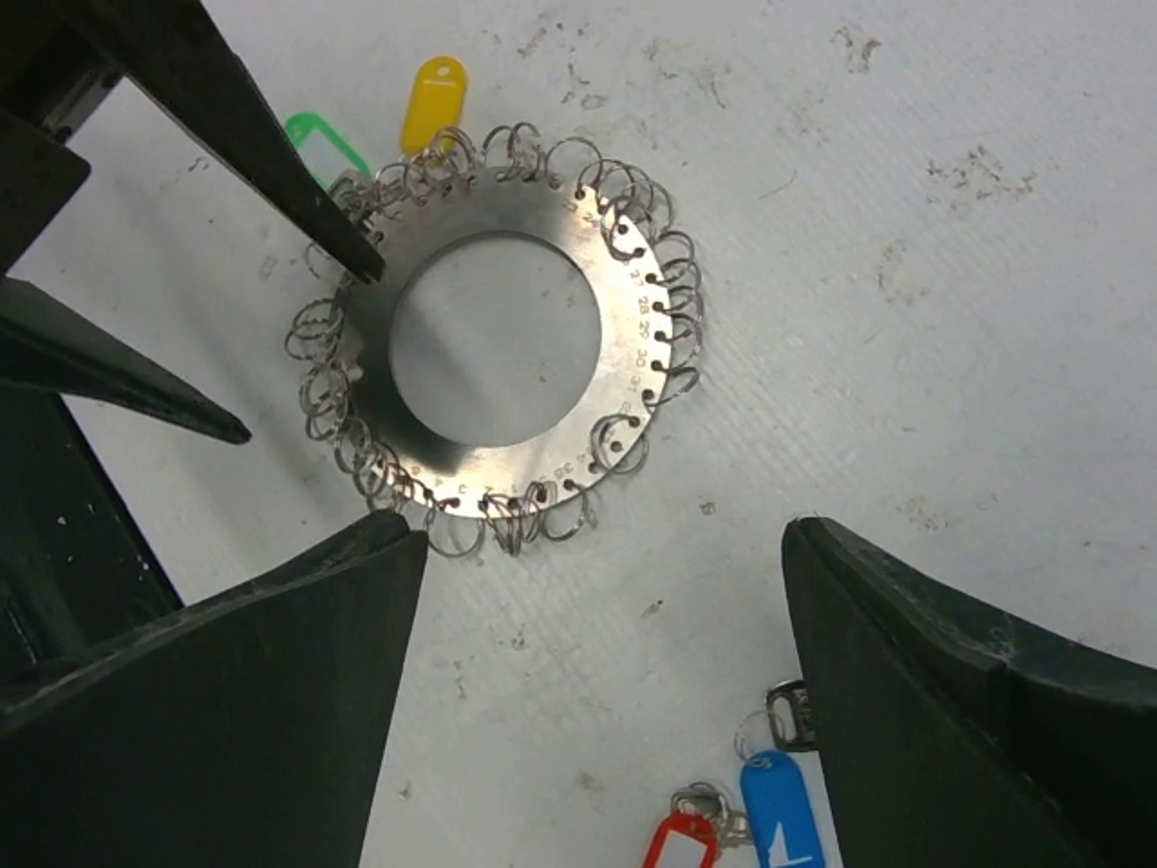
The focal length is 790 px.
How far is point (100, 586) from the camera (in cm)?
32.5
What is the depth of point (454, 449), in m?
0.307
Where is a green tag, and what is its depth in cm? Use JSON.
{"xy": [329, 158], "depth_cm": 33.3}
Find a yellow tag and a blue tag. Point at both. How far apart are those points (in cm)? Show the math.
Yellow tag: pixel (436, 100), depth ≈ 32.8 cm
Blue tag: pixel (776, 803), depth ≈ 27.0 cm
Gap in the image plane ≈ 29.8 cm
Depth gap = 32.8 - 27.0 = 5.8 cm
Straight-line distance = √(gap in the image plane² + depth gap²) = √(29.8² + 5.8²) = 30.4 cm
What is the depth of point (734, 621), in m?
0.285
